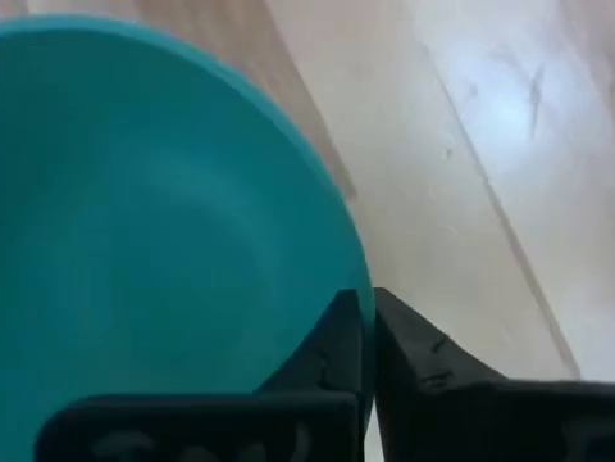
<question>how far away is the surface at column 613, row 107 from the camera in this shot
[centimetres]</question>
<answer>Approx. 13.6 cm</answer>
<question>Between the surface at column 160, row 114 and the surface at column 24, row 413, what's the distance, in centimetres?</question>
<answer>Approx. 10.3 cm</answer>
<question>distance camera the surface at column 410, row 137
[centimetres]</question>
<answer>Approx. 15.0 cm</answer>
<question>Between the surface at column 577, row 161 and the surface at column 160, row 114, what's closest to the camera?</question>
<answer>The surface at column 160, row 114</answer>
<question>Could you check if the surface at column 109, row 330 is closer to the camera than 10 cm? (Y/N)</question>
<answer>N</answer>
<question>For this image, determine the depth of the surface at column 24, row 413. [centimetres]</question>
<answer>Approx. 13.1 cm</answer>
